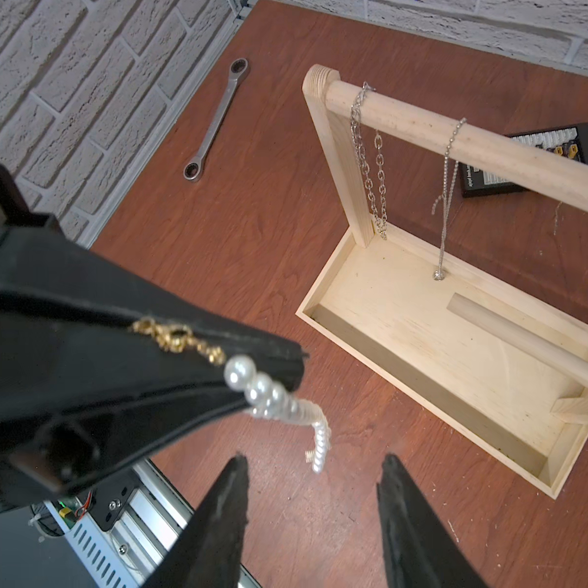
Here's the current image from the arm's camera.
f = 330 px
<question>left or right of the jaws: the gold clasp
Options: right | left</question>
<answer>left</answer>
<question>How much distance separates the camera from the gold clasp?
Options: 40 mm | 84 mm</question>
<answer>84 mm</answer>
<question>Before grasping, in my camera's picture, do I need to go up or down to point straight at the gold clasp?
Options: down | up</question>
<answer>up</answer>
